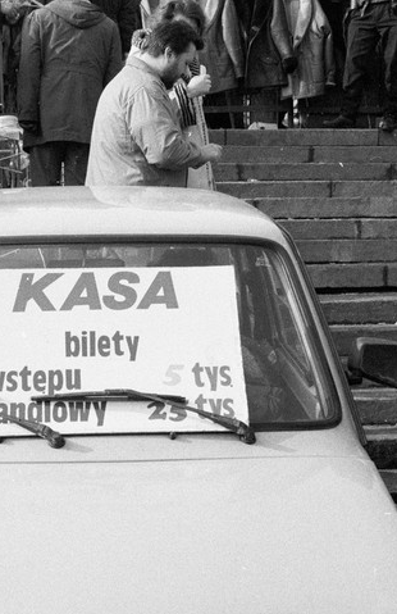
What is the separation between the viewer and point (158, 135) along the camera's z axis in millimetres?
5872

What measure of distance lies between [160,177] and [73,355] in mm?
3029

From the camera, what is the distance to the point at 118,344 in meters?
3.17

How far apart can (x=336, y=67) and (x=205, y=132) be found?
5.56m

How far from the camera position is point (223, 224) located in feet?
11.7

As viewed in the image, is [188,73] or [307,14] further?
[307,14]

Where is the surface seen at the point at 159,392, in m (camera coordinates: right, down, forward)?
(-0.10, 0.22, 3.12)

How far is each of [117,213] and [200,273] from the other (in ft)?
1.24

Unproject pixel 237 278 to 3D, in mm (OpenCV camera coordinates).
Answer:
(109, -79, 3416)

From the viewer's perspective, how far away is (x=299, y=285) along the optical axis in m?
3.50

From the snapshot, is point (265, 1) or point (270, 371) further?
point (265, 1)

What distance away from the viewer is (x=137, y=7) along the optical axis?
9.95 m

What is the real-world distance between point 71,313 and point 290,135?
7.93 meters

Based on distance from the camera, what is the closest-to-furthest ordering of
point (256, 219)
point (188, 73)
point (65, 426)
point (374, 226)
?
1. point (65, 426)
2. point (256, 219)
3. point (188, 73)
4. point (374, 226)

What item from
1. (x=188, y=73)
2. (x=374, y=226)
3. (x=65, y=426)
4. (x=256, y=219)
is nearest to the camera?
(x=65, y=426)

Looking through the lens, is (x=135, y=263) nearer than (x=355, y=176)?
Yes

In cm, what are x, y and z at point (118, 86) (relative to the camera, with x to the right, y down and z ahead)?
(-40, -110, 600)

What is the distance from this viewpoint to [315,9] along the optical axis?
39.6 ft

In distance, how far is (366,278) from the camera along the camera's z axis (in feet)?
27.8

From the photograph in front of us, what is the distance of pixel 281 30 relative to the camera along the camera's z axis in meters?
11.9

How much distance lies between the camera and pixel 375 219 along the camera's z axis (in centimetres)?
927

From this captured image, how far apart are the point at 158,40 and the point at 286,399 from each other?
10.3 ft

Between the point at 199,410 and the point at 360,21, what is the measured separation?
901cm
